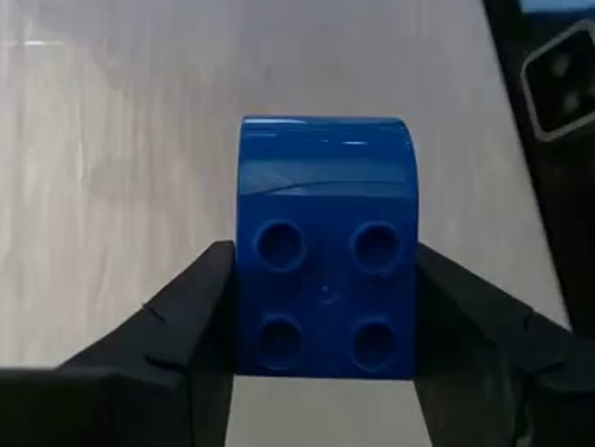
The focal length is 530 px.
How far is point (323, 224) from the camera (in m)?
0.086
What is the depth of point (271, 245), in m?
0.087
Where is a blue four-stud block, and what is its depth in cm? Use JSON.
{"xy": [326, 167], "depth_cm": 8.8}
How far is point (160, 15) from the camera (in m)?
0.247
